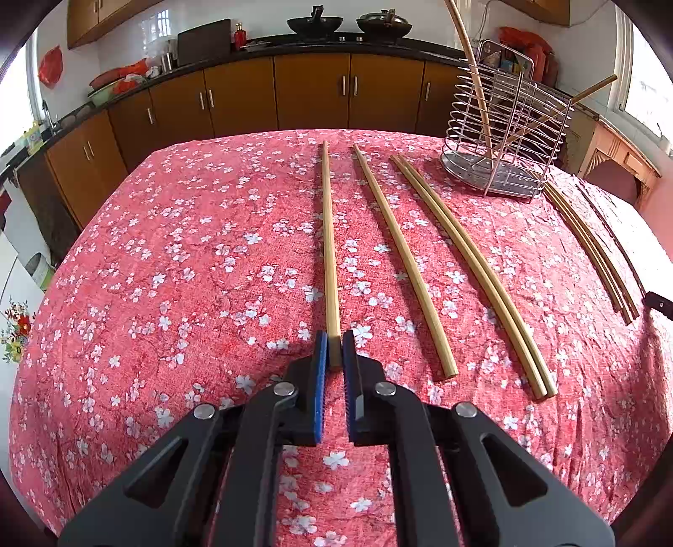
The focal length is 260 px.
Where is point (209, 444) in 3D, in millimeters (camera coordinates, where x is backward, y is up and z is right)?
(-54, -47, -35)

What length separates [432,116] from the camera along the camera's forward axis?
117.8 centimetres

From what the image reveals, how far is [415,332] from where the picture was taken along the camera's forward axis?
136 millimetres

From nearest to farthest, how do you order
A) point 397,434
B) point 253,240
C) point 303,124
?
point 397,434 < point 253,240 < point 303,124

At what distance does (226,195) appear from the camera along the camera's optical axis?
0.722ft

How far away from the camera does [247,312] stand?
0.464 feet

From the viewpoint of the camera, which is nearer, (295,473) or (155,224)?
(295,473)

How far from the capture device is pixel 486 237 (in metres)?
0.189

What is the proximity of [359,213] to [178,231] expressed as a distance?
150 mm

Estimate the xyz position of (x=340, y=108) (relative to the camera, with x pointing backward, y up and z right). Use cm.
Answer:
(-116.6, 86.3, 2.3)

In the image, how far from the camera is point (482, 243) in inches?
7.24

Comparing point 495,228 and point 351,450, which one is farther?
point 495,228

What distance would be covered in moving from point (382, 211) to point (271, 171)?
12.6 cm

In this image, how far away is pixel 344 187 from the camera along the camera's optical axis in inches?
8.90

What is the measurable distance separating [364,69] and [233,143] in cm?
111.3

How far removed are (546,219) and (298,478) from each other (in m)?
0.326

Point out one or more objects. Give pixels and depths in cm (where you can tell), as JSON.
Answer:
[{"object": "wire utensil rack", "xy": [504, 139]}, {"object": "group", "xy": [589, 248]}, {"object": "red floral tablecloth", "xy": [168, 252], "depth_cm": 17.0}]

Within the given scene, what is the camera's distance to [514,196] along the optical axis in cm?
24.1
